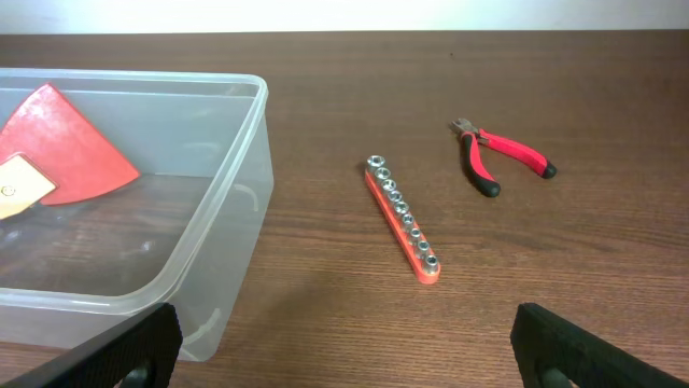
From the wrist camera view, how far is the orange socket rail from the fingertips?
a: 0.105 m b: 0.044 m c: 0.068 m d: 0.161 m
d

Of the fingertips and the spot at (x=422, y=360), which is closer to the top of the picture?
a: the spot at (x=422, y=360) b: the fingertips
b

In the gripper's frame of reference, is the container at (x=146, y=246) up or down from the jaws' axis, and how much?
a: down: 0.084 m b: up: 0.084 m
a

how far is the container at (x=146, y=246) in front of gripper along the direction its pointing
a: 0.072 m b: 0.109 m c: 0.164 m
c

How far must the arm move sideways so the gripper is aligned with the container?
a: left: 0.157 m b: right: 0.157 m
a

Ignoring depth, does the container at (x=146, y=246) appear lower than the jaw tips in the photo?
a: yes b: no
b

